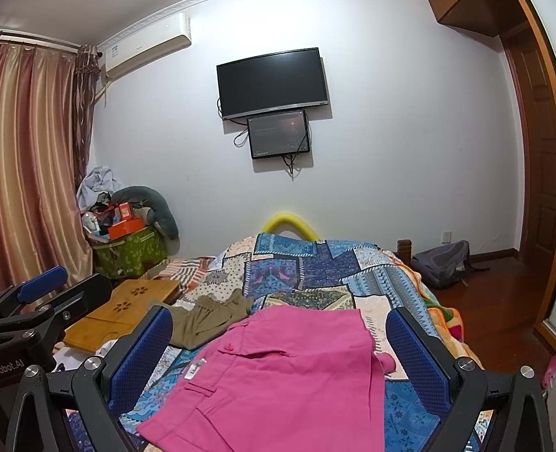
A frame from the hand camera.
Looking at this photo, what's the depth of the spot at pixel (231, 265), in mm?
It's roughly 981 mm from the lens.
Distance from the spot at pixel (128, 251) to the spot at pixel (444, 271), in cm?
Close to 214.6 cm.
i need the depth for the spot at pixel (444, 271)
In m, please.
I'd estimate 1.405 m.
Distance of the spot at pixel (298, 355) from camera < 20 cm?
no
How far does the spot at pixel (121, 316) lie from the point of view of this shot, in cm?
It's about 76.4 cm away.
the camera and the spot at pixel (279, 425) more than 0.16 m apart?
yes
